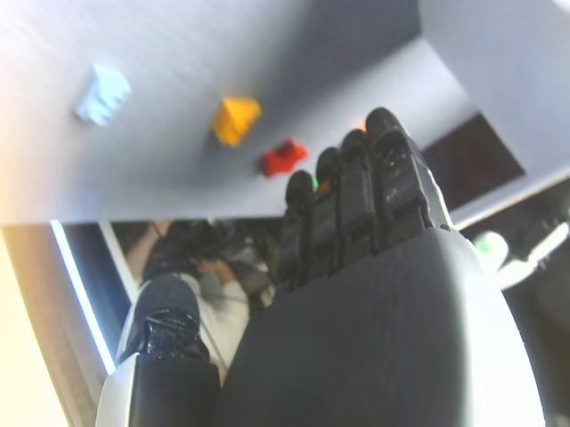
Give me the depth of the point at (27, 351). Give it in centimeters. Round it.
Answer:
~37 centimeters
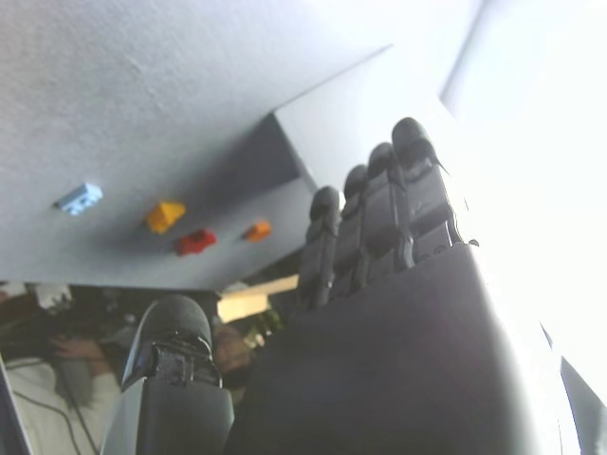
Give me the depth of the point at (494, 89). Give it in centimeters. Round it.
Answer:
~40 centimeters
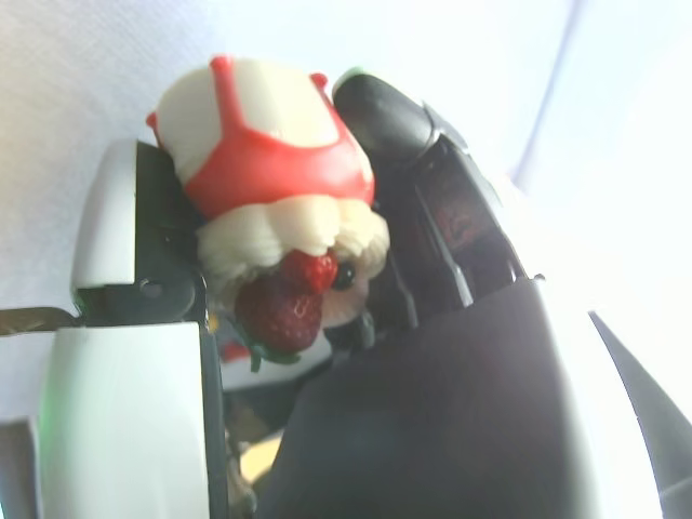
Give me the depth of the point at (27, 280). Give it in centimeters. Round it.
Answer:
~20 centimeters
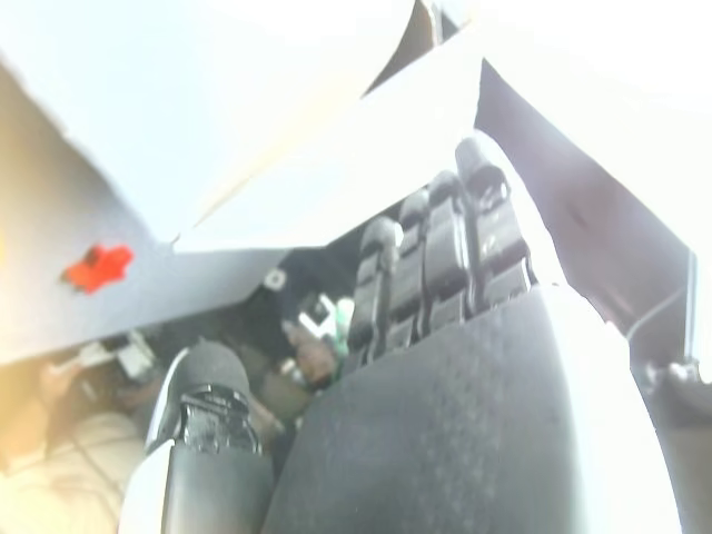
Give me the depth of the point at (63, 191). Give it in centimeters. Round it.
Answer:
~29 centimeters
